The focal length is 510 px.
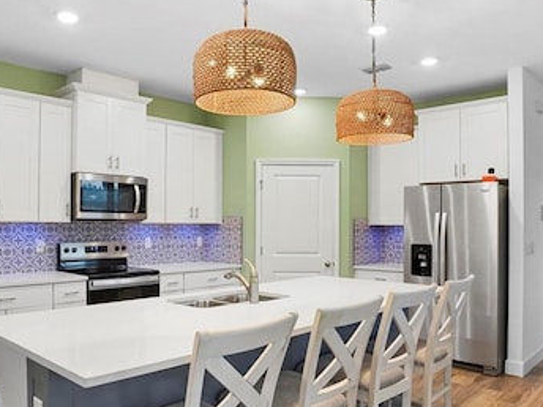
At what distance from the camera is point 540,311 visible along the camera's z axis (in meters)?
5.10

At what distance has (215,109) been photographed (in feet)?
8.07

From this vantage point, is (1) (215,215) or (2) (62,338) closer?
(2) (62,338)

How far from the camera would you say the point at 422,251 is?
4.95 meters

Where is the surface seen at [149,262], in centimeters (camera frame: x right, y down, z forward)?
(-131, 63, 532)

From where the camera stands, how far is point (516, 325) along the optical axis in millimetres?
4593

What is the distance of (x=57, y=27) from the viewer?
11.9ft

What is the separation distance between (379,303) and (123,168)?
3226mm

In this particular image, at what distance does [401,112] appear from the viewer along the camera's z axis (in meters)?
2.99

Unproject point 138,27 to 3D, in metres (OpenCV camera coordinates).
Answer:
(-0.95, -1.24, 3.66)

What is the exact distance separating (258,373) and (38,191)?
10.5 ft

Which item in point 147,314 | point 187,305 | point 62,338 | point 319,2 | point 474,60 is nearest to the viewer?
point 62,338

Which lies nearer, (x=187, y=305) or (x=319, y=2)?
(x=187, y=305)

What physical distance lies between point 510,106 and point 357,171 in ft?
5.19

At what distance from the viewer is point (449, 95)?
5.61 meters

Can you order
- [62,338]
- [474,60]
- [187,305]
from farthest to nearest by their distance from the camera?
1. [474,60]
2. [187,305]
3. [62,338]

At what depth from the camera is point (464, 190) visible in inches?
186

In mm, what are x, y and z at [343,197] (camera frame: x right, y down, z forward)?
(758, -48, 5580)

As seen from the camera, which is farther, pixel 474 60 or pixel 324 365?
pixel 474 60

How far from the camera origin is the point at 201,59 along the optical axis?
6.83 ft

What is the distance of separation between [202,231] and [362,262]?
1.83 m

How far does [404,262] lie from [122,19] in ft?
10.9

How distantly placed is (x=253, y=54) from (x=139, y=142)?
3046 mm
